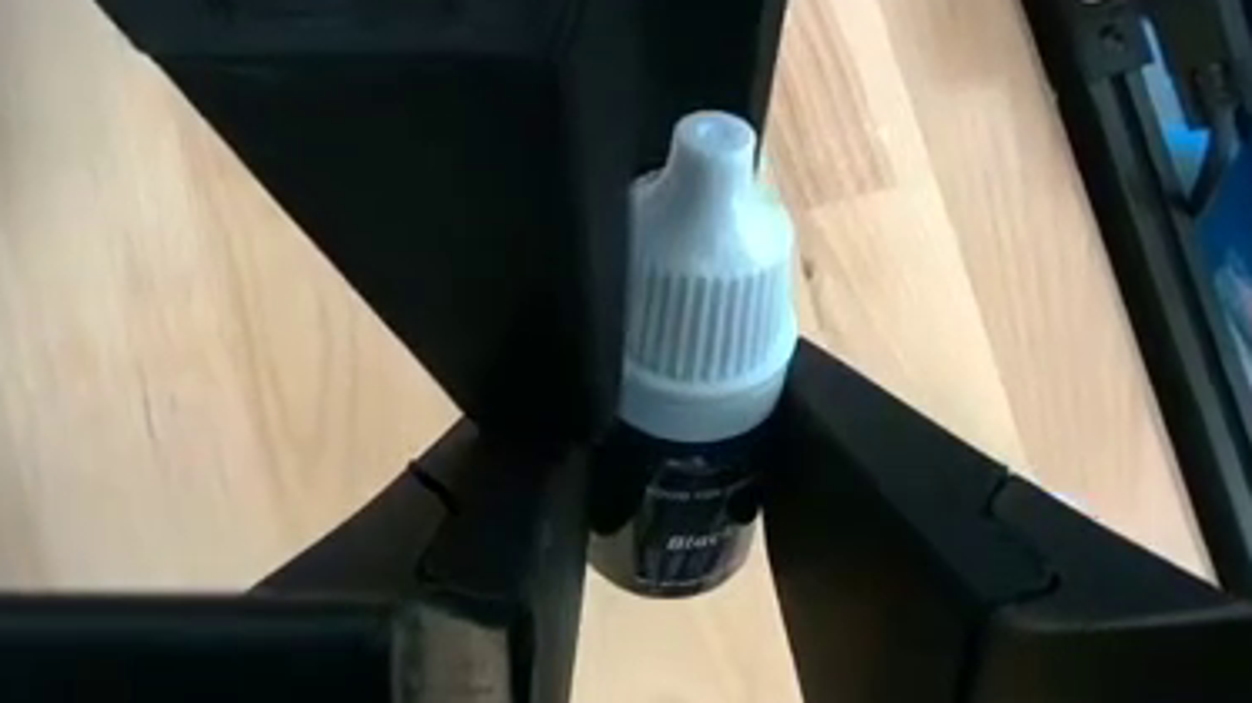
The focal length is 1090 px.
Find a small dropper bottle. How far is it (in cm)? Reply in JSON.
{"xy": [711, 249], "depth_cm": 7.8}
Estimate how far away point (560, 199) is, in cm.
6.7
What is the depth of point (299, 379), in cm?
25.0
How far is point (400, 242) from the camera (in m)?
0.071
